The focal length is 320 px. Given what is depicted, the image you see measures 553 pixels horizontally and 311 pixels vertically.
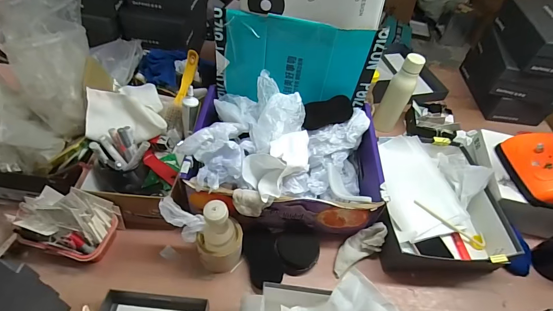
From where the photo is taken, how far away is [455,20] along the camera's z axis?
7.909 ft

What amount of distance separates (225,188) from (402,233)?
404mm

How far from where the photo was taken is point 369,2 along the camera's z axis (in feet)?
1.976

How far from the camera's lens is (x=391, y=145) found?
2.594 ft

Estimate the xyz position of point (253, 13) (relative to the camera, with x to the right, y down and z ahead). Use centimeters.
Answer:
(-4.7, -28.5, 64.5)

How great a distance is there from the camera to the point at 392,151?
78.9cm

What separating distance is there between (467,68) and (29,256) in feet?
4.517

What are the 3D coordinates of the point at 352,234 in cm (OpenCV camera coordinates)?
(16.2, 16.9, 68.5)

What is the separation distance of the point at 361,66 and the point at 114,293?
2.182 feet

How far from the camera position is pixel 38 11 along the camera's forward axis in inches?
24.45

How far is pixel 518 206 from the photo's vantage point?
0.694 m

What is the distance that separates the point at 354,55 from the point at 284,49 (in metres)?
0.150

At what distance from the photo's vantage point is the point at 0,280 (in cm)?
31.6

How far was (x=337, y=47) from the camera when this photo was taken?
0.666 meters

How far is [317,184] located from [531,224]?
1.576ft

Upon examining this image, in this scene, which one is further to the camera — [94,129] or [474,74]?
[474,74]

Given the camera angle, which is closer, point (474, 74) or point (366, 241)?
point (366, 241)

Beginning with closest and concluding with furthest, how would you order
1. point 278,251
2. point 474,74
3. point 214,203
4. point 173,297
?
point 214,203 < point 173,297 < point 278,251 < point 474,74

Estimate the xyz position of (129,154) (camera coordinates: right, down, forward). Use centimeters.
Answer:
(-31.5, -0.2, 68.7)

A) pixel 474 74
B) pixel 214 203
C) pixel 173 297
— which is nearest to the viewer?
pixel 214 203

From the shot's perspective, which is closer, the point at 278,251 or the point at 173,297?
the point at 173,297

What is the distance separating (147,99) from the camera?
2.551ft

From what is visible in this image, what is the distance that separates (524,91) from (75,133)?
3.881 feet
